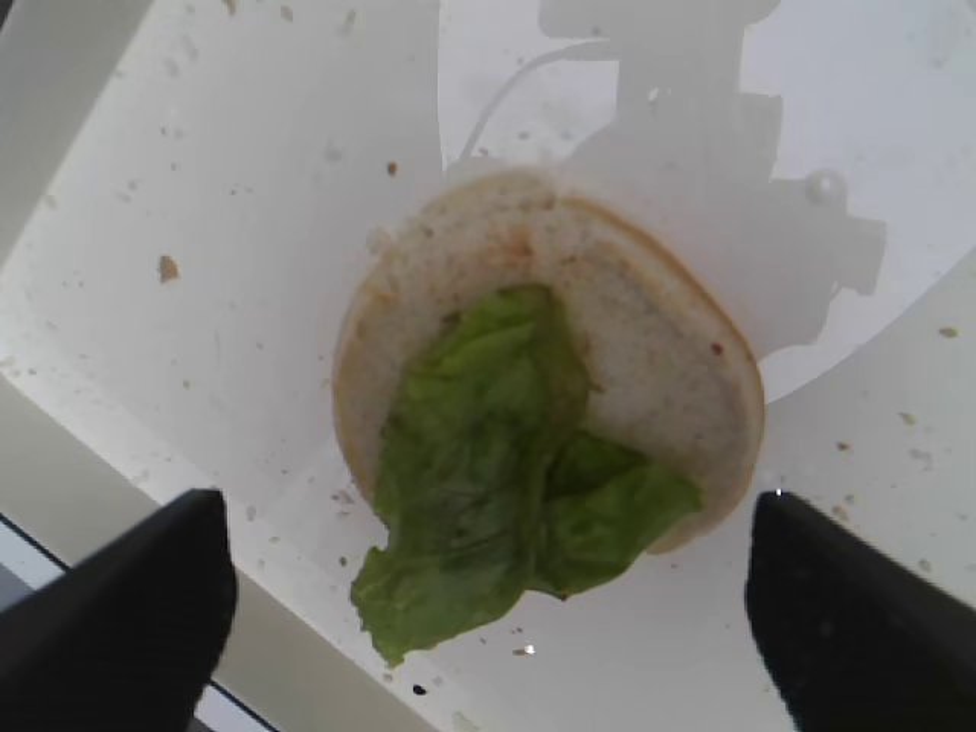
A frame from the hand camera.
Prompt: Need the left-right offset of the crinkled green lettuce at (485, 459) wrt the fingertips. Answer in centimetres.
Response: From here, 0.1 cm to the left.

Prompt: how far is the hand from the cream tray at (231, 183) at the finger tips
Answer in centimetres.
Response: Around 9.5 cm, I'd say.

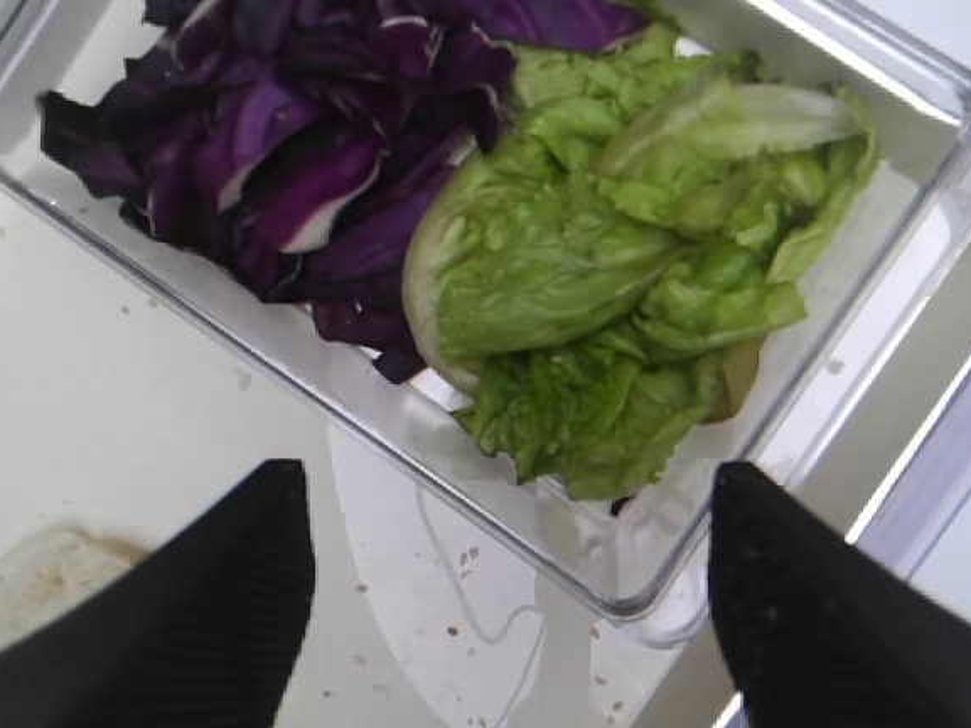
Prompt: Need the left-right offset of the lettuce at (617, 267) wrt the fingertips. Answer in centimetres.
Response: From here, 2.7 cm to the right.

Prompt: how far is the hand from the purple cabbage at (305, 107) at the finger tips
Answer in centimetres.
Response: Around 13.2 cm, I'd say.

